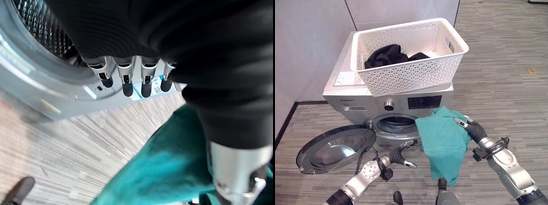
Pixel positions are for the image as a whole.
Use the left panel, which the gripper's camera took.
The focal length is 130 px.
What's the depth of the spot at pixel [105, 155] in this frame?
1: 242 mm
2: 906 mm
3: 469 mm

2

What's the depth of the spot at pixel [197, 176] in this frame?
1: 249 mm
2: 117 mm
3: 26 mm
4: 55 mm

2

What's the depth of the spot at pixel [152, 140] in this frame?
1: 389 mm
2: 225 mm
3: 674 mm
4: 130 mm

4

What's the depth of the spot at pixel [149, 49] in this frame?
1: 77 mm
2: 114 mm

1

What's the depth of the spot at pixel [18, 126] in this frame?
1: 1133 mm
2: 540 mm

2

